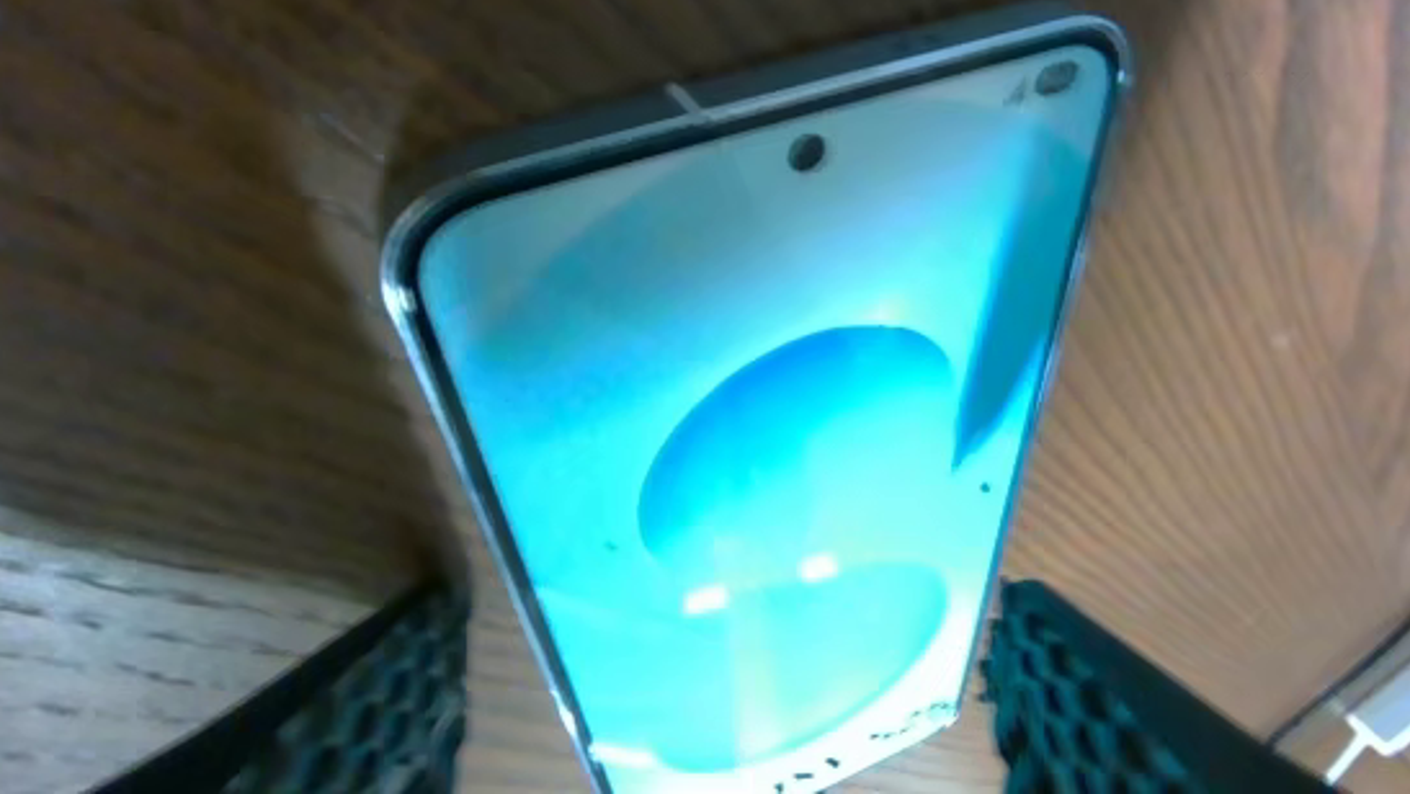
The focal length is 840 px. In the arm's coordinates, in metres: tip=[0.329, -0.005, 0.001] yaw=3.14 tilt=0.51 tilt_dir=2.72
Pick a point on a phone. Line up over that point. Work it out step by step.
Phone: pixel (728, 279)
Where the gripper would land: (688, 585)
Offset right in the picture ≈ 0.004 m
Offset up in the picture ≈ 0.043 m
Picture right, in the arm's axes = (cos(yaw), sin(yaw)) = (cos(3.14), sin(3.14)) = (-1.000, 0.002)
Picture up, in the arm's axes = (-sin(yaw), cos(yaw)) = (-0.002, -1.000)
Move = offset right × picture right + offset up × picture up = 0.004 × (-1.000, 0.002) + 0.043 × (-0.002, -1.000) = (-0.004, -0.043) m
New position = tip + move = (0.329, -0.005) + (-0.004, -0.043) = (0.325, -0.048) m
Length of the move = √((-0.004)² + (-0.043)²) = 0.043 m
Already lined up (within 0.02 m)? 0.043 ≥ 0.02, so no
